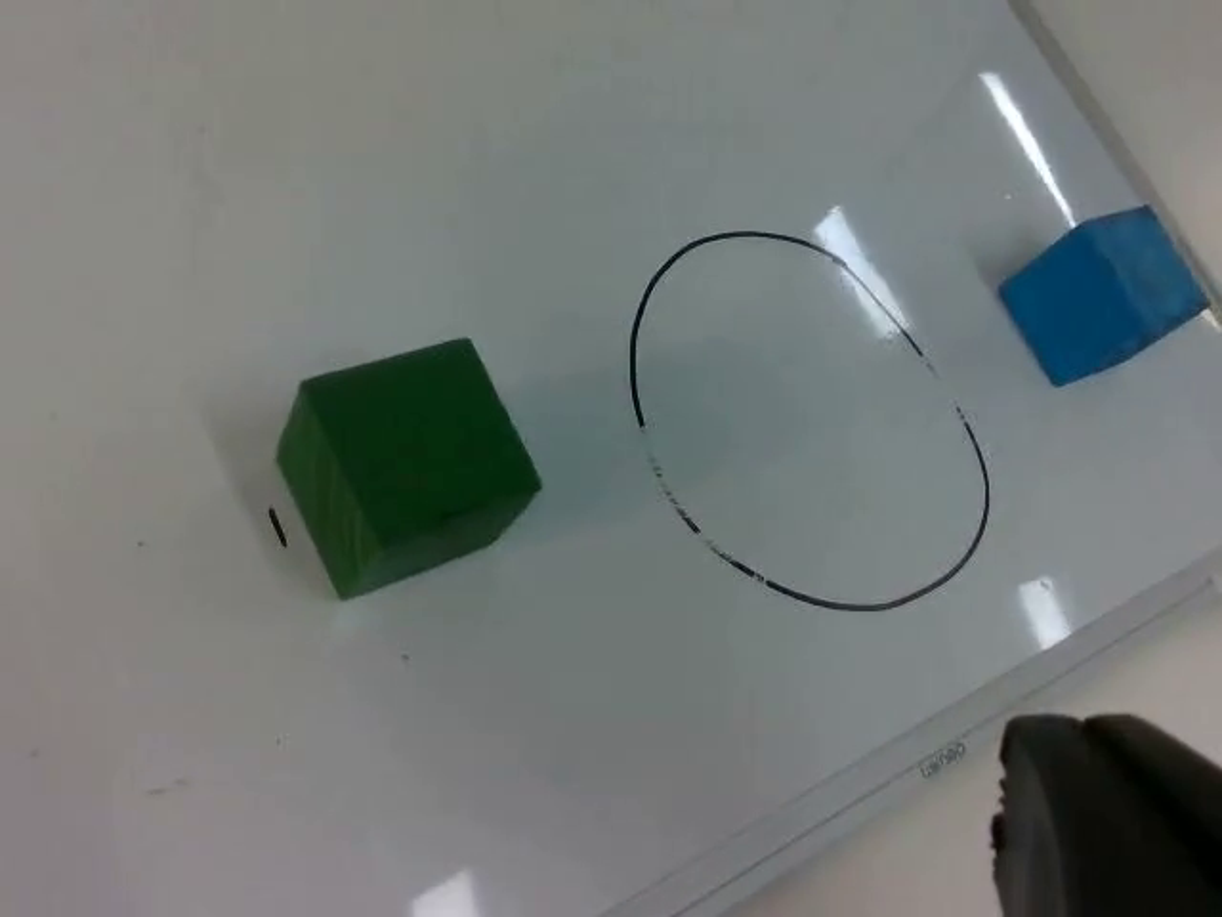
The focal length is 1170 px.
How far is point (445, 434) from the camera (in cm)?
31.0
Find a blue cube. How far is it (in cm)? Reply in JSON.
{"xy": [1104, 293], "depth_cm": 46.8}
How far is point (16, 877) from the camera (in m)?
0.28
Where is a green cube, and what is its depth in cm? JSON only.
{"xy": [405, 465], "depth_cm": 30.2}
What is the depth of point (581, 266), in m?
0.42
